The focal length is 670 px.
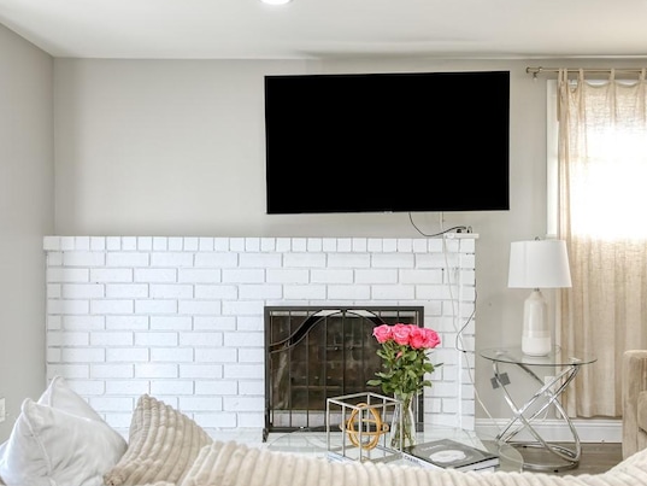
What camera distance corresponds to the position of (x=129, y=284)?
4.02 metres

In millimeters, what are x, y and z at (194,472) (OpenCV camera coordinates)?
(-154, 275, 812)

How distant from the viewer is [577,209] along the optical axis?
3.98 meters

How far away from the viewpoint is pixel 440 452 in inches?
89.3

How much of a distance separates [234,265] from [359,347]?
0.88 meters

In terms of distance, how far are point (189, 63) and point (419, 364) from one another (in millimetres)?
2566

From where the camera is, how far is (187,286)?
158 inches

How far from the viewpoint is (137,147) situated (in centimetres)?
412

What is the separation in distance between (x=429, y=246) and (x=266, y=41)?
4.88ft

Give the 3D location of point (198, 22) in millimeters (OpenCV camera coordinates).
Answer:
(-638, -1124, 3439)

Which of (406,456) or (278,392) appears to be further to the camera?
(278,392)

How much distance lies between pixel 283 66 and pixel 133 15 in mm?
1028

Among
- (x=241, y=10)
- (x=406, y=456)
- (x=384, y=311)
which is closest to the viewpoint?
(x=406, y=456)

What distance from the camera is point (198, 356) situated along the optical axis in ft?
13.2

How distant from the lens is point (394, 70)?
13.3 ft

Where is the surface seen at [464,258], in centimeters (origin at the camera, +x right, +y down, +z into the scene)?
(82, 9, 391)

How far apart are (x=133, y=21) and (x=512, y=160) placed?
2.31 m

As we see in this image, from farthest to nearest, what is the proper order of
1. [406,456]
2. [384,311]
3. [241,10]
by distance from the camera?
[384,311] → [241,10] → [406,456]

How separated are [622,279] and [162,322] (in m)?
2.76

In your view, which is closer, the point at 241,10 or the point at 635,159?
the point at 241,10

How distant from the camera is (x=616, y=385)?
157 inches

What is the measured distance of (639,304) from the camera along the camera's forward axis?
13.0 ft

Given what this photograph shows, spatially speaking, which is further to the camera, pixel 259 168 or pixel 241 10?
pixel 259 168
